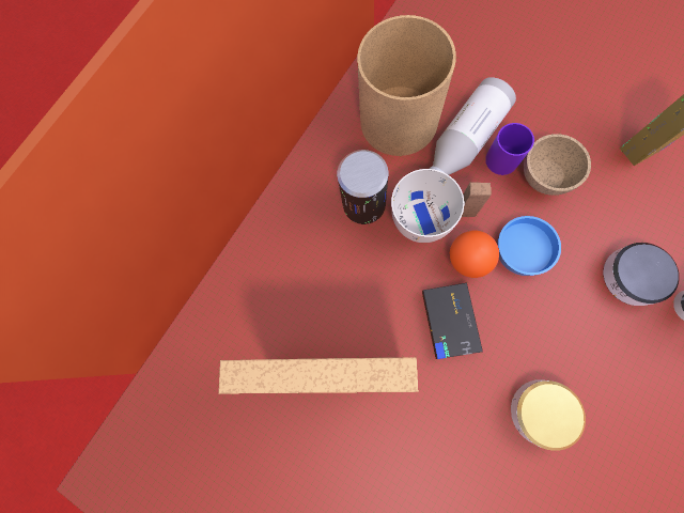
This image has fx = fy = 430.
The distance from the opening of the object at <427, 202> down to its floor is 7.4 cm.
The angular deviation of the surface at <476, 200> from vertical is 0°.
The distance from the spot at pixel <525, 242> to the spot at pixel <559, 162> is 13.8 cm.
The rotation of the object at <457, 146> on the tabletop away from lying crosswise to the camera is 53°.
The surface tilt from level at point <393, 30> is 90°.
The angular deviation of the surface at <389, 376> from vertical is 90°.
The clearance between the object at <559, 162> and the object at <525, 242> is 3.7 cm.
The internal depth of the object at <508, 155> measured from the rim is 6.3 cm.
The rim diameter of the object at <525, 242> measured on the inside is 8.1 cm.
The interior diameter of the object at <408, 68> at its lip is 11.8 cm.
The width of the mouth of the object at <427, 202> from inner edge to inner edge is 9.3 cm.
